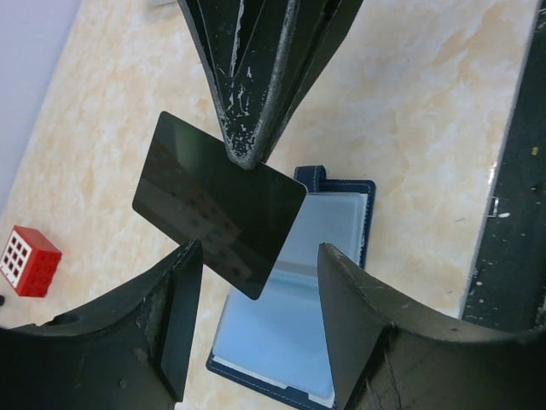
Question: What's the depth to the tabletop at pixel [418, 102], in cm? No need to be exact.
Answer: about 26 centimetres

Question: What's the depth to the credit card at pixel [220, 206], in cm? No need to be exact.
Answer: about 16 centimetres

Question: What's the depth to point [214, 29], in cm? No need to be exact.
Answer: about 14 centimetres

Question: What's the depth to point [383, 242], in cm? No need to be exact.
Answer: about 25 centimetres

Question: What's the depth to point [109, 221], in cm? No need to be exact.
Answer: about 43 centimetres

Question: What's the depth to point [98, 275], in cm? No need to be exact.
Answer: about 41 centimetres

